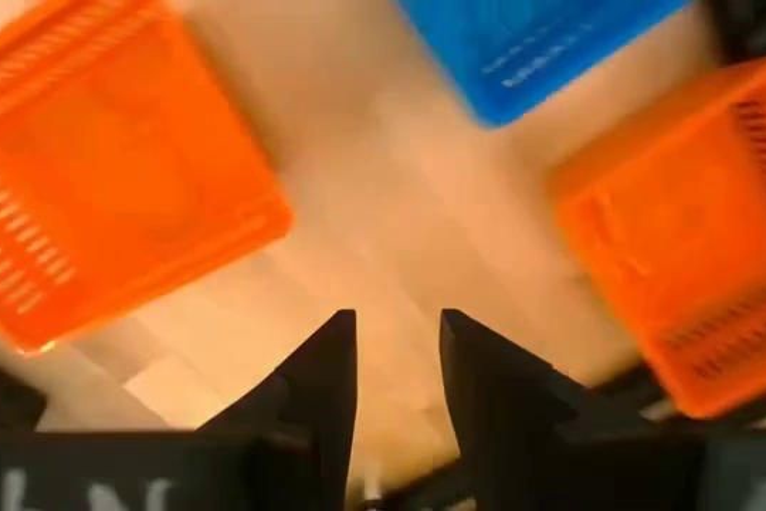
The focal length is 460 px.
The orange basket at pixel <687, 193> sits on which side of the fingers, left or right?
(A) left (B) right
B

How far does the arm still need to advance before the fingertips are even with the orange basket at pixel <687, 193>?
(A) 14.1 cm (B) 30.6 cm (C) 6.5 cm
A

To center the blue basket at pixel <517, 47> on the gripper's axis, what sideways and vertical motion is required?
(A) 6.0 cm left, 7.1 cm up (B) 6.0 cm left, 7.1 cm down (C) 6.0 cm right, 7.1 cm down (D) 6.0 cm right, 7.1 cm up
D

